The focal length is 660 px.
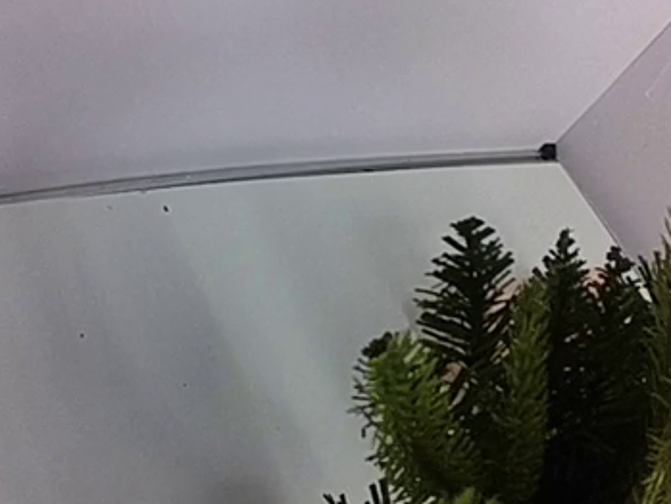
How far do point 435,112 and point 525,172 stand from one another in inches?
7.89

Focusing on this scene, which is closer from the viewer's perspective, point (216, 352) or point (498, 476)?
point (498, 476)

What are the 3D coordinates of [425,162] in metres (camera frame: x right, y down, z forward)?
(0.106, -0.106, 0.766)

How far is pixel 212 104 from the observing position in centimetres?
52.7

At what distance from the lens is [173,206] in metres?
0.535

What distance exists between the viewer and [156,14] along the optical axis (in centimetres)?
41.9

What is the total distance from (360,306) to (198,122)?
210 millimetres

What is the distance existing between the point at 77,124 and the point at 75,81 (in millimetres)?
44

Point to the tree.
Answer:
[660, 416]

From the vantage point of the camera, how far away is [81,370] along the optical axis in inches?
16.29

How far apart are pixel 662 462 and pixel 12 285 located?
0.428 metres

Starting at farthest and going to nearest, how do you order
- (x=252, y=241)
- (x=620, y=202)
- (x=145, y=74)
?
(x=620, y=202)
(x=252, y=241)
(x=145, y=74)

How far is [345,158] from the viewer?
27.55 inches

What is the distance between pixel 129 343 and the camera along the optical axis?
443mm

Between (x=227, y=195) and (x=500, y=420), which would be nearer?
(x=500, y=420)

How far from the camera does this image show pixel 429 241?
2.182 ft

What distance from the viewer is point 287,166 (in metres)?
0.650

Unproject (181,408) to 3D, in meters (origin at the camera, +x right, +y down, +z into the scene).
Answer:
(-0.106, 0.107, 0.432)
